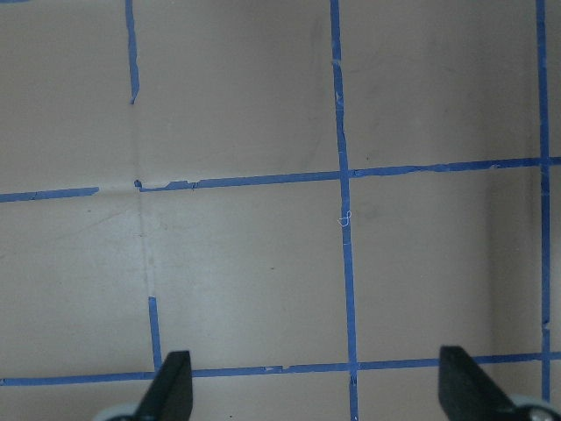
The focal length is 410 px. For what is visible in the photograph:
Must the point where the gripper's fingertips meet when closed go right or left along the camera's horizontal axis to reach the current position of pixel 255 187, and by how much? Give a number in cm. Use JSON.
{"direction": "left", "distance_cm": 4.4}

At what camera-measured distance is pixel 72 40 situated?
483mm

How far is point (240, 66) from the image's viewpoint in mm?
480

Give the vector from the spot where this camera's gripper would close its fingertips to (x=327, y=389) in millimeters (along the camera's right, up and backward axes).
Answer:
(45, -165, -349)

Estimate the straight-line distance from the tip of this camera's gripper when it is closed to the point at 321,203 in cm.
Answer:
33.9

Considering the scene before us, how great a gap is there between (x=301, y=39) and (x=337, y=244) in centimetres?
24.6

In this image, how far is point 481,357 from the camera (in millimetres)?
500

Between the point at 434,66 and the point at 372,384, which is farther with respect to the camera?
the point at 372,384

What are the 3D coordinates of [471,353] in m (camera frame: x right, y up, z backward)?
(0.233, -0.174, -0.501)

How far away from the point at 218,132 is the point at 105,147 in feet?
0.45

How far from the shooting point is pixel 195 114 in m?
0.49

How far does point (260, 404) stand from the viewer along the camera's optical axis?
51.3cm

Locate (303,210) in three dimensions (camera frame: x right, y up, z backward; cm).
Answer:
(2.6, 0.1, -49.2)

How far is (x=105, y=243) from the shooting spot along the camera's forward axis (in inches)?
19.70

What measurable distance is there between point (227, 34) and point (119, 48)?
0.13 meters

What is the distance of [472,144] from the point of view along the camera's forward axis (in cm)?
48.0

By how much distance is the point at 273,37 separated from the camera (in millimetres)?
477

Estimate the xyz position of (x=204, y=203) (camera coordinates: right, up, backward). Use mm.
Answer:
(-94, 10, -494)

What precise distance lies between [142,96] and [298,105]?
0.19 metres

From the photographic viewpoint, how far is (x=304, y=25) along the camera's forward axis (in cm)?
47.5

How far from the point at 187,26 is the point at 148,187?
7.68 inches

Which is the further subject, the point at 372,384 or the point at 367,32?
the point at 372,384

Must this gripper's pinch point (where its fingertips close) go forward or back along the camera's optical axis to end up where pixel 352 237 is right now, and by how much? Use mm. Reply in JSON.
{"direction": "forward", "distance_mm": 333}

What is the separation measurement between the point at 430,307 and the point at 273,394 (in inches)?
8.81
